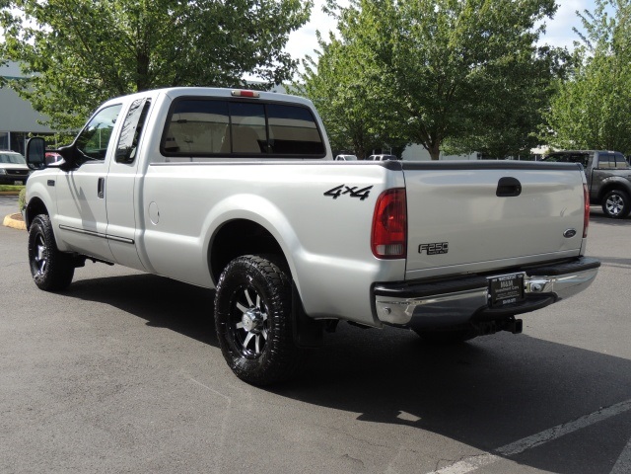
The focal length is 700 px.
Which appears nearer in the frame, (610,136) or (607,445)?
(607,445)

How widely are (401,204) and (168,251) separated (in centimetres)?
228

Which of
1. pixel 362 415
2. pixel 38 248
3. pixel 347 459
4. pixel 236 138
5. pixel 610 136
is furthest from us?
pixel 610 136

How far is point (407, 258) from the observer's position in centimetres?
378

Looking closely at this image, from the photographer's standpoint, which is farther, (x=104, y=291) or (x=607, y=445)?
(x=104, y=291)

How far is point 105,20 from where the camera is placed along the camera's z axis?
513 inches

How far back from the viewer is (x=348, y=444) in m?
3.73

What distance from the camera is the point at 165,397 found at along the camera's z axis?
14.4 ft

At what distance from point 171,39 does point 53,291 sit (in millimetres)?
7610

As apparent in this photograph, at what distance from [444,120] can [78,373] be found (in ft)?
52.2

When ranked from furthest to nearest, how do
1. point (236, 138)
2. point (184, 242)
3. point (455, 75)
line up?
point (455, 75) > point (236, 138) > point (184, 242)

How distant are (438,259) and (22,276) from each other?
6.24 m

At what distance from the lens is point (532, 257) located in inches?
176

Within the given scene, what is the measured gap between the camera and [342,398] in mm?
4457

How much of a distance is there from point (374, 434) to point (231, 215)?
1.72 metres

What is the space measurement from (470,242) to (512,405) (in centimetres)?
112

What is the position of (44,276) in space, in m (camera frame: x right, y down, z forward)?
(-2.90, 0.42, 7.46)

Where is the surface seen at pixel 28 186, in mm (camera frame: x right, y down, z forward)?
(-3199, -565, 7758)

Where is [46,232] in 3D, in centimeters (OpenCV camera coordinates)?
(-278, -5, 722)

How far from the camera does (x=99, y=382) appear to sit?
465 centimetres

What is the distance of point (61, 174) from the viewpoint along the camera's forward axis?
6.95 metres

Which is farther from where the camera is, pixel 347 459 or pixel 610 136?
pixel 610 136

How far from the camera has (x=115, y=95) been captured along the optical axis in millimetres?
13828
